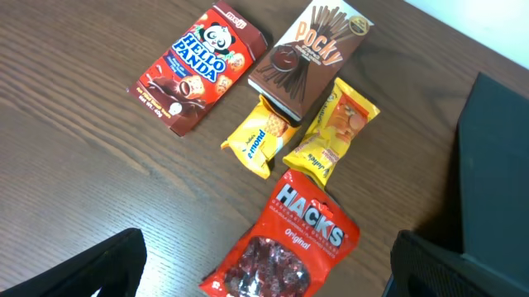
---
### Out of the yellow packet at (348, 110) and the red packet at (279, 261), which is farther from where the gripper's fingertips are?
yellow packet

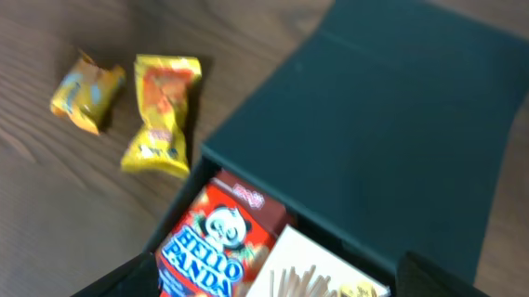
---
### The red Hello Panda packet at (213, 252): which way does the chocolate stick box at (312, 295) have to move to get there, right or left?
left

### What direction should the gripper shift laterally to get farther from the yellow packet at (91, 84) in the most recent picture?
right

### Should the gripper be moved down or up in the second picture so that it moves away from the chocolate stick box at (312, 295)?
up

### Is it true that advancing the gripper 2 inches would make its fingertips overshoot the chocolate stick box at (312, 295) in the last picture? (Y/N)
N

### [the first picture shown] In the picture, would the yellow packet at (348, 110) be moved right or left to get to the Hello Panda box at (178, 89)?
left

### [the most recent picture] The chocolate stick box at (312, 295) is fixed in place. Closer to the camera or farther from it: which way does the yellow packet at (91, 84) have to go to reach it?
closer

